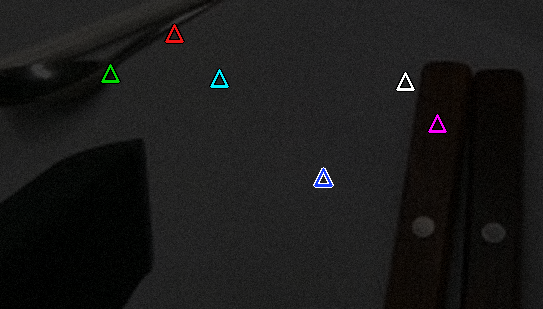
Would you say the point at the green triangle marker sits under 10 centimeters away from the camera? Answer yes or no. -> No
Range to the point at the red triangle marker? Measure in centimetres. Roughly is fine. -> 24 centimeters
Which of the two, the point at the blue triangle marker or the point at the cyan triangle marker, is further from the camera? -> The point at the cyan triangle marker
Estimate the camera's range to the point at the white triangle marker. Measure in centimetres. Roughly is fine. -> 19 centimeters
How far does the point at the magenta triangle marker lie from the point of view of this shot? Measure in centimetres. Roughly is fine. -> 16 centimeters
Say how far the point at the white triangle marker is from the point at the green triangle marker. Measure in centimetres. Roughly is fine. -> 11 centimeters
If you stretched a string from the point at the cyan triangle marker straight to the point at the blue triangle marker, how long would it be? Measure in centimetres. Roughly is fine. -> 6 centimeters
